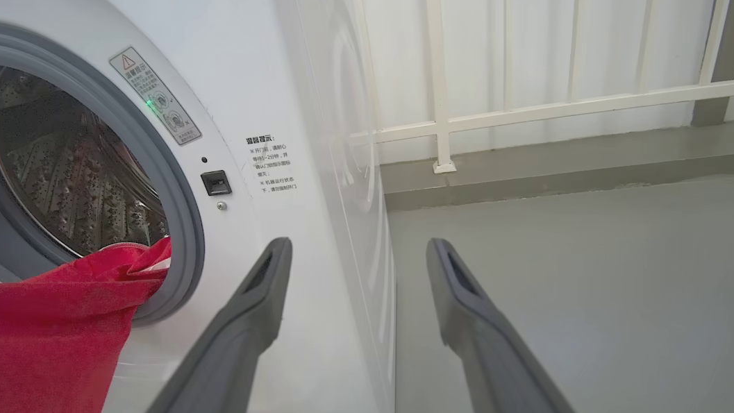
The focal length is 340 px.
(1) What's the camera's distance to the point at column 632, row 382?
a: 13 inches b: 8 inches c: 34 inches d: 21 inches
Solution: d
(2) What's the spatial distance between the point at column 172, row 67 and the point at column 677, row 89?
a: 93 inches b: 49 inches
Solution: b
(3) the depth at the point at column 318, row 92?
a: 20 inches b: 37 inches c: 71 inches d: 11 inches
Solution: d
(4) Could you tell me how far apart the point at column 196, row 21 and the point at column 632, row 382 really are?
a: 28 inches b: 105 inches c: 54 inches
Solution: a
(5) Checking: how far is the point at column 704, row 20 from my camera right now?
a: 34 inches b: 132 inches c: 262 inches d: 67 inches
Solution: a
